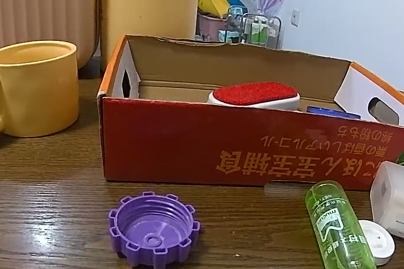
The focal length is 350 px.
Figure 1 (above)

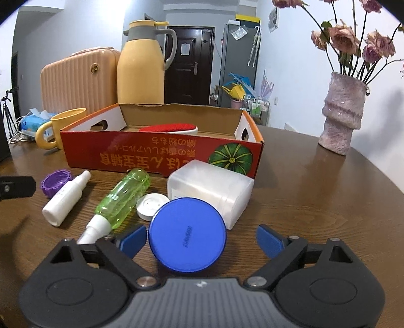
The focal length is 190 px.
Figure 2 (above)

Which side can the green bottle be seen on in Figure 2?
Left.

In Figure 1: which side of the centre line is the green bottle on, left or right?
Right.

